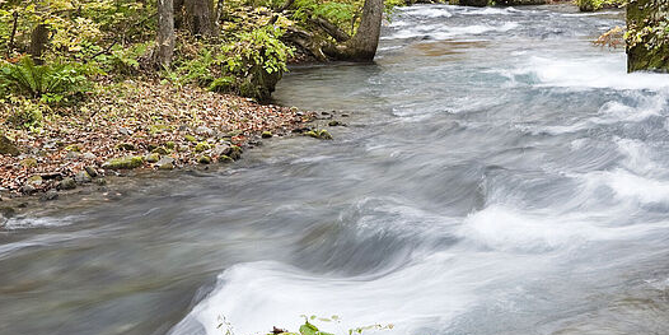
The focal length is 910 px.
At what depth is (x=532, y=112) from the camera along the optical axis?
12.5 m

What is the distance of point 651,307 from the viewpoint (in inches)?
229

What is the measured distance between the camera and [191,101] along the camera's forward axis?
12202mm

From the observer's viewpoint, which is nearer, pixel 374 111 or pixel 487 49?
pixel 374 111

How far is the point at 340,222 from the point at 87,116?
14.5 feet

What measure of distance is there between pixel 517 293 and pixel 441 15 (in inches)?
933

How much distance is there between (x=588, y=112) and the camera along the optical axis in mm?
11952

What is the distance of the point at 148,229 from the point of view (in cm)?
786

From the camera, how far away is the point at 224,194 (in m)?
8.96

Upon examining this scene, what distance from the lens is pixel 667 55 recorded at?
13246 mm

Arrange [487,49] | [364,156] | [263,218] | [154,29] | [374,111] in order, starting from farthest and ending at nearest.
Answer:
[487,49]
[154,29]
[374,111]
[364,156]
[263,218]

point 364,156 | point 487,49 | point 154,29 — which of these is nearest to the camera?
point 364,156

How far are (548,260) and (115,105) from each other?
6483 millimetres

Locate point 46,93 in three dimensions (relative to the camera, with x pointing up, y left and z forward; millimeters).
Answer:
(932, 3619, 11392)

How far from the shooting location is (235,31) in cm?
1521

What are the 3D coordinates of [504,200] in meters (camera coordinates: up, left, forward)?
(-0.31, -1.60, 8.62)

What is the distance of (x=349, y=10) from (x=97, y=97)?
28.2ft

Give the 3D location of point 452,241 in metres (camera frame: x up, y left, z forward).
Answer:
(-0.61, -0.98, 7.64)

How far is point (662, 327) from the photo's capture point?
5448 mm

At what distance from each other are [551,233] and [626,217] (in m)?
0.80

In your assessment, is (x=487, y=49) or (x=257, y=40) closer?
(x=257, y=40)

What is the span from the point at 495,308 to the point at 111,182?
4651mm
